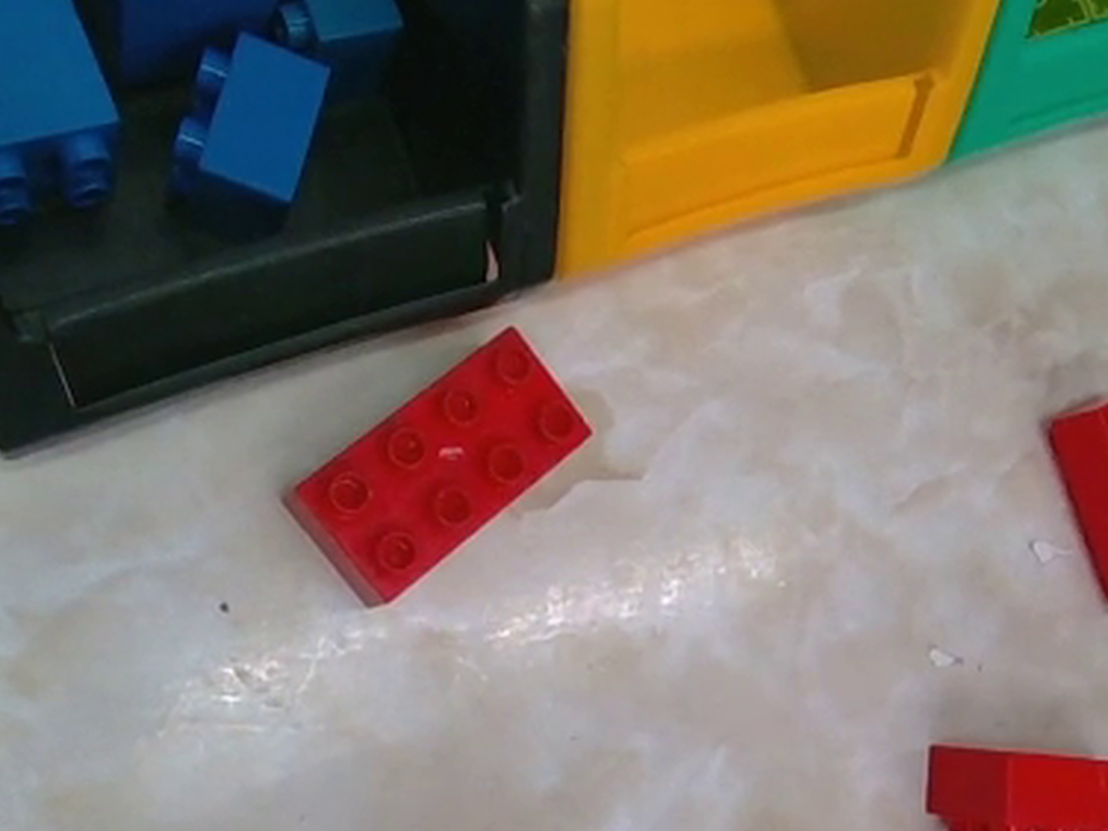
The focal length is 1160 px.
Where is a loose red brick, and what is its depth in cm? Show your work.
Location: (440, 464)
Edge pixels: (327, 555), (556, 384)
Size in the image = sqrt((556 - 327)^2 + (555 - 384)^2) = 286 px
Actual size ≈ 6.5 cm
Distance from the camera = focal length * actual size / size in the image = 1160 * 6.5 / 286 = 26.4 cm
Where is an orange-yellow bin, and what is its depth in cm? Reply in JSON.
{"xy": [755, 145], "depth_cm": 26.9}
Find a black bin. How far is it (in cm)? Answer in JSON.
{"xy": [254, 322], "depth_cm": 22.7}
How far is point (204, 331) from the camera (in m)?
0.222
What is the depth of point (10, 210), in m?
0.231
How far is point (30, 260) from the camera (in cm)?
24.0
